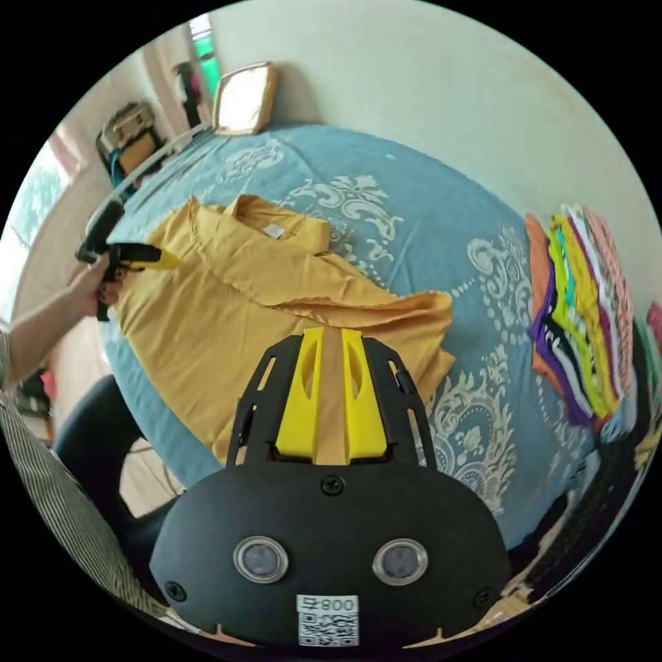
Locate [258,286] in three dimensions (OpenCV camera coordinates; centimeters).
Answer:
(-12.8, -8.4, 30.7)

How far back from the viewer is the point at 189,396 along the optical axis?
257 mm

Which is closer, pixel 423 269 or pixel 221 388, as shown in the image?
pixel 221 388

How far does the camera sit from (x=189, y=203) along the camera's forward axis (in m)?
0.37

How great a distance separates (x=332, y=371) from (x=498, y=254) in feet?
1.58

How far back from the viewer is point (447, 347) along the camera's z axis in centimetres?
28.7

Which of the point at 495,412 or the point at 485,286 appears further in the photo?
the point at 485,286

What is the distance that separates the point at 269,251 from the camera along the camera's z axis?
324 mm

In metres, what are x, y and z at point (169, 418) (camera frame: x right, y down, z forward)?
(-0.287, 0.144, 0.244)

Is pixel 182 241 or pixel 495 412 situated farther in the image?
pixel 182 241

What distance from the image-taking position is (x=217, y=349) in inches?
11.12

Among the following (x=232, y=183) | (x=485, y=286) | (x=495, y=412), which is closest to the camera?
(x=495, y=412)

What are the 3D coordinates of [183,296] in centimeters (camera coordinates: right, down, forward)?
(-30.1, -7.8, 31.3)

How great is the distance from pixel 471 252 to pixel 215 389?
564mm

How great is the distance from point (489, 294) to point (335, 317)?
1.065 ft

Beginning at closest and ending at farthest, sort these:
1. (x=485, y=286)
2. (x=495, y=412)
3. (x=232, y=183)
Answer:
(x=495, y=412) < (x=485, y=286) < (x=232, y=183)

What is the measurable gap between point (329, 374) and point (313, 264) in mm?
184

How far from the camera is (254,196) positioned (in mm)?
356

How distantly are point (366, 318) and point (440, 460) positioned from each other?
0.835ft

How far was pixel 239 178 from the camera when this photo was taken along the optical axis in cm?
42.1

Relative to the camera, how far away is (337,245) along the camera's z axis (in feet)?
1.13

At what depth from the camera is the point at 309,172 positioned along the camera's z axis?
16.08 inches

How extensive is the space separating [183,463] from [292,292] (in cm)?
35.3
